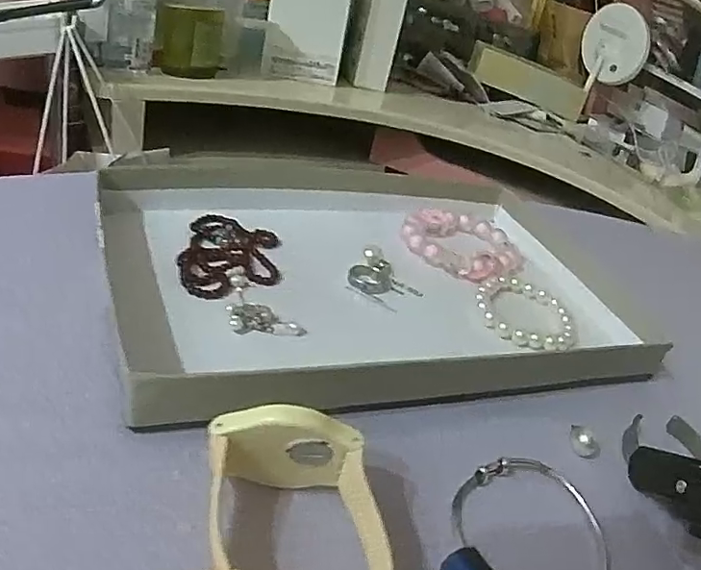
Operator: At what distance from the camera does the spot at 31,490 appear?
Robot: 16.3 centimeters
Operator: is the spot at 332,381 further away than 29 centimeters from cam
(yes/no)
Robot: No
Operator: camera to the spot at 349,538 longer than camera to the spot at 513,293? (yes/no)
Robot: No
